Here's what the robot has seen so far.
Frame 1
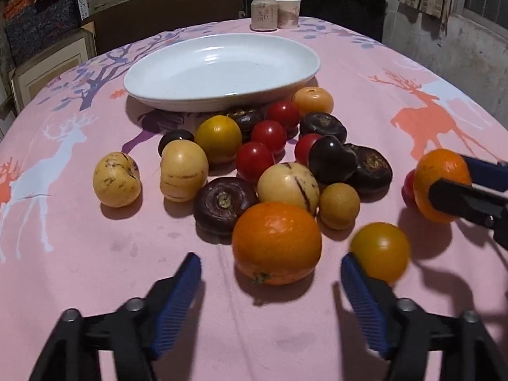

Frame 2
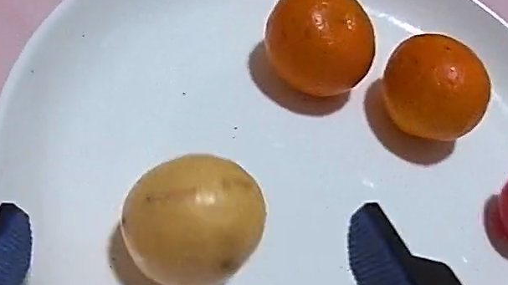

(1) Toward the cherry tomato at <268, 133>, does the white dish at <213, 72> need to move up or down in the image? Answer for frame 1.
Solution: down
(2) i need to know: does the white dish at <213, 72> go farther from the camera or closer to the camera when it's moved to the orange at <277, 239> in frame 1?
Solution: closer
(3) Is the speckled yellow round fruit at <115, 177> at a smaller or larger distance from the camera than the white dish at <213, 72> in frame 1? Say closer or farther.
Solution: closer
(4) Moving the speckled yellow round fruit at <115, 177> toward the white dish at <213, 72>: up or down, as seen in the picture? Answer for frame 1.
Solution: up
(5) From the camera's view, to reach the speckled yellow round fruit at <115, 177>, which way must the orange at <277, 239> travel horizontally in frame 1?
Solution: left
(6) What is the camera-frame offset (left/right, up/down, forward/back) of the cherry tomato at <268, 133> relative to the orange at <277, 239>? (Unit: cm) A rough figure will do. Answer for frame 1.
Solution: left 0, up 7, forward 8
